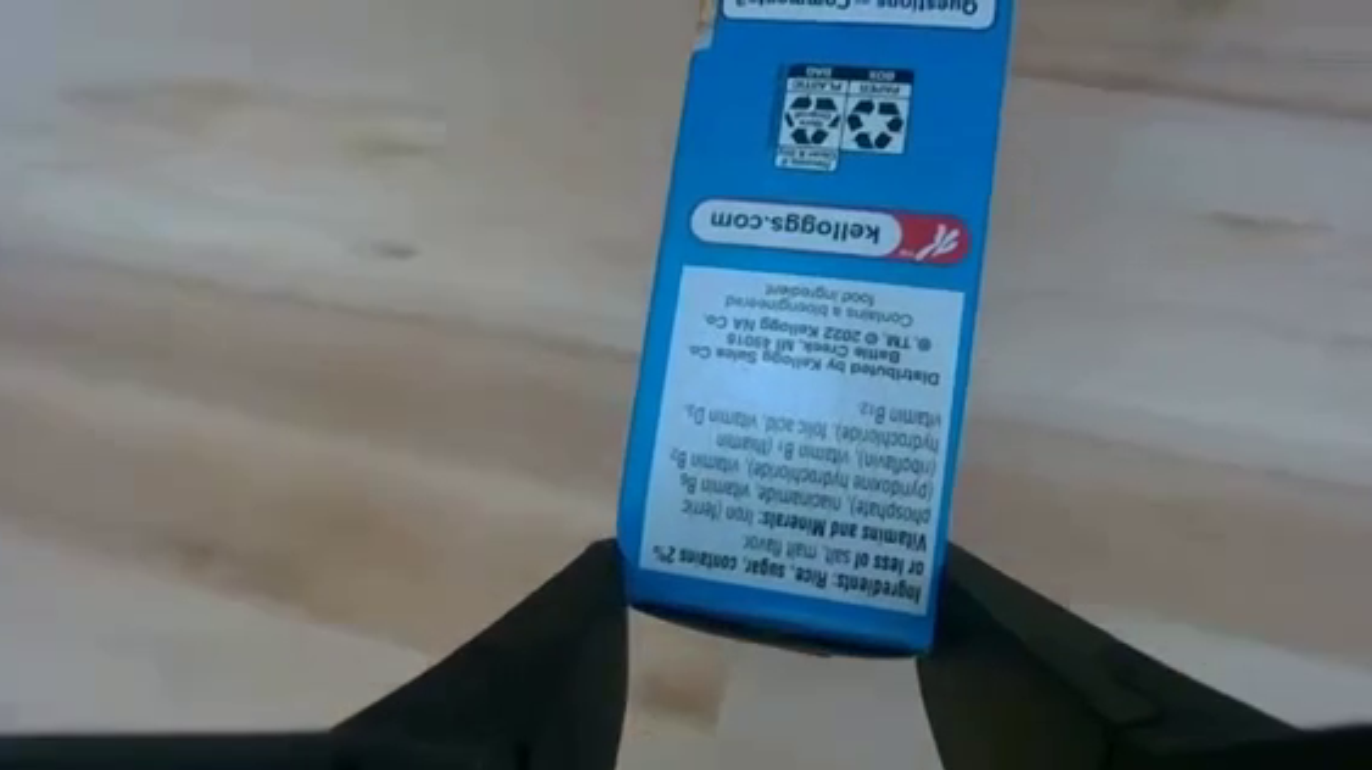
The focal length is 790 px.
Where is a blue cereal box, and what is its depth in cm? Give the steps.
Location: (807, 354)
Edge pixels: (653, 288), (972, 330)
Apparent size = sqrt((972 - 653)**2 + (330 - 288)**2) = 322 px
Physical size ~ 4.1 cm
Depth = focal length * physical size / apparent size = 790 * 4.1 / 322 = 10.1 cm
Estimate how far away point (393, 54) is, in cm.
20.6
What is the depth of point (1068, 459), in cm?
16.8
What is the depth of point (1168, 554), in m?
0.163
